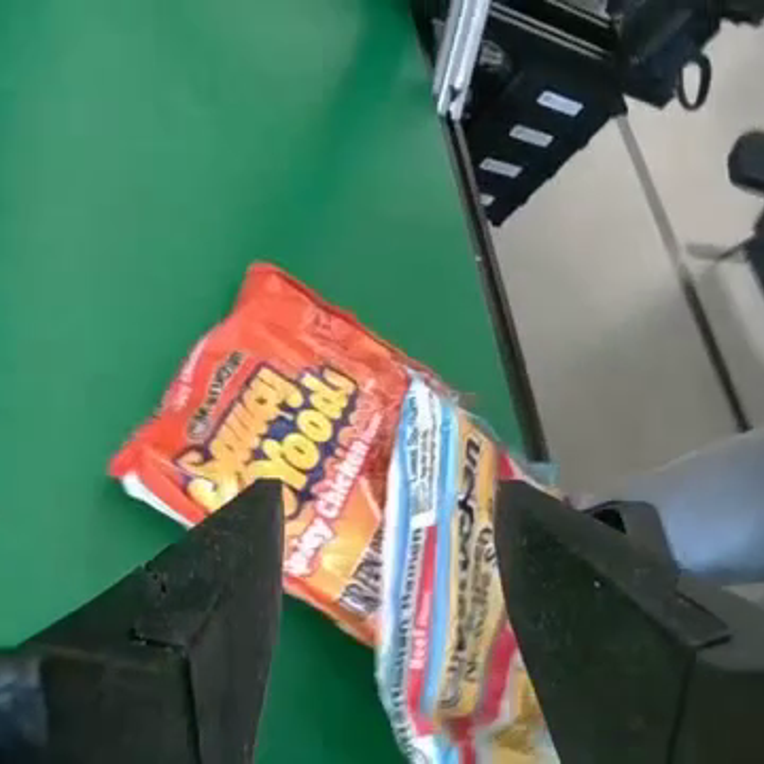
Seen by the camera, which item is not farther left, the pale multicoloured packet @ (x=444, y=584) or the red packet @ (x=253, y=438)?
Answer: The pale multicoloured packet.
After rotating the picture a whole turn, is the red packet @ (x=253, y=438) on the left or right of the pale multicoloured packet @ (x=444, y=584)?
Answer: Left.
